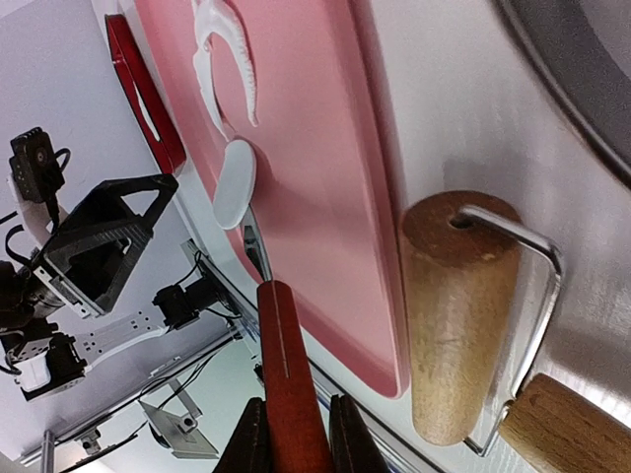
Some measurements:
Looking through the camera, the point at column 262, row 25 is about 11.1 centimetres away.
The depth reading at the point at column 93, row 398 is 77.7 centimetres.
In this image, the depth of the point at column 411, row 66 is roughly 7.6 centimetres.
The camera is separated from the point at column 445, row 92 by 7.2 centimetres.
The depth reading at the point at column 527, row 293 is 7.9 centimetres.
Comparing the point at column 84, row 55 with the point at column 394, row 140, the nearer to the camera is the point at column 394, row 140.
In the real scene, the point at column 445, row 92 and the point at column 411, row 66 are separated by 1.1 centimetres, point to point.
